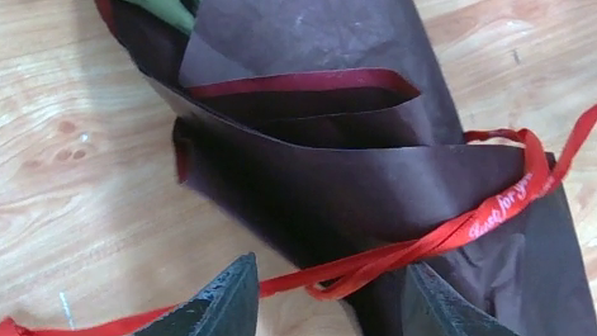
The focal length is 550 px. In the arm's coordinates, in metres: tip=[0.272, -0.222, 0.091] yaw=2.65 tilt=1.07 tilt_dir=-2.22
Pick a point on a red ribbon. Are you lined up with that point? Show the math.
Red ribbon: at (358, 269)
Going straight down, the gripper lands at: (330, 269)
Error right in the picture ≈ 0.006 m
Error up in the picture ≈ 0.000 m
Picture right, in the arm's axes = (cos(yaw), sin(yaw)) = (cos(2.65), sin(2.65)) = (-0.882, 0.472)
Picture up, in the arm's axes = (-sin(yaw), cos(yaw)) = (-0.472, -0.882)
Move = error right × picture right + error up × picture up = 0.006 × (-0.882, 0.472) + 0.000 × (-0.472, -0.882) = (-0.005, 0.003) m
Target = tip + move = (0.272, -0.222) + (-0.005, 0.003) = (0.267, -0.219) m
Length of the move = √((-0.005)² + 0.003²) = 0.006 m
Lined up (within 0.02 m)? 0.006 < 0.02, so yes
